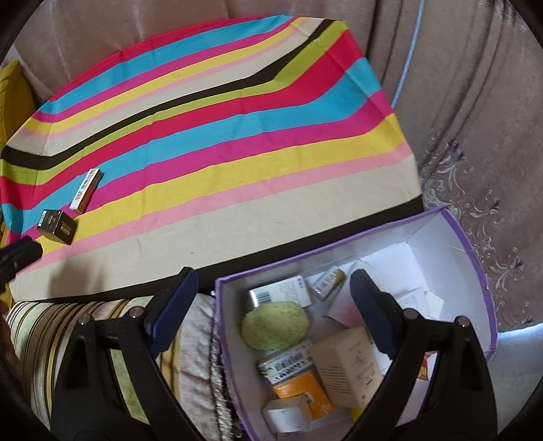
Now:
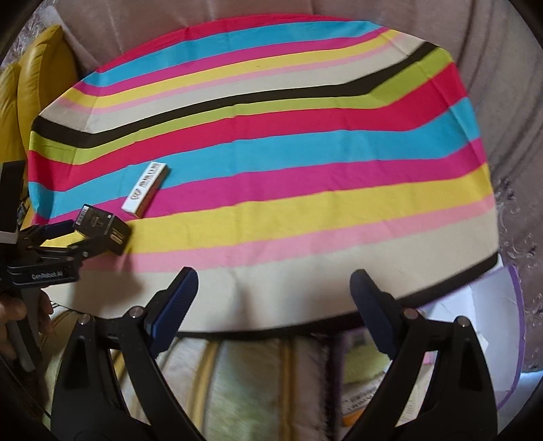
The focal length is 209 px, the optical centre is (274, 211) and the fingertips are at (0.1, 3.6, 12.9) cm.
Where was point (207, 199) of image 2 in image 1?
[125, 189]
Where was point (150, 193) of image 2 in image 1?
[88, 193]
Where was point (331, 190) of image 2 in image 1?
[215, 164]
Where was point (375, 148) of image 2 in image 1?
[265, 123]
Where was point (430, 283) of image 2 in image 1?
[318, 230]
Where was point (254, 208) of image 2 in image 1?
[154, 188]
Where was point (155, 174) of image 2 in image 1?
[92, 177]
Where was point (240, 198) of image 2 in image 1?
[146, 183]
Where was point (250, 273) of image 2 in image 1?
[148, 238]
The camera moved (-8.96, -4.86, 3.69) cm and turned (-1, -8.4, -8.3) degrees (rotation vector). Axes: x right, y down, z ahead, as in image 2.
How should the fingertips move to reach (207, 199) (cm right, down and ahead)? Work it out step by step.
In image 1: (125, 189)
Lens distortion: too large to triangulate
Depth: about 22.5 cm
Right of the camera: about -7.4 cm
Down from the camera: about -1.3 cm
From the fingertips = (right, down, depth) - fingertips = (-7.4, -1.3, 22.5) - (0.1, 3.6, 12.9) = (-7.5, -4.9, 9.6) cm
Between the fingers? no
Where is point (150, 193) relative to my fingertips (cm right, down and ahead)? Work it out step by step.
In image 1: (88, 193)
Lens distortion: too large to triangulate
Depth: about 22.5 cm
Right of the camera: about -15.3 cm
Down from the camera: about -2.2 cm
From the fingertips = (right, down, depth) - fingertips = (-15.3, -2.2, 22.5) - (0.1, 3.6, 12.9) = (-15.4, -5.8, 9.6) cm
Between the fingers? no
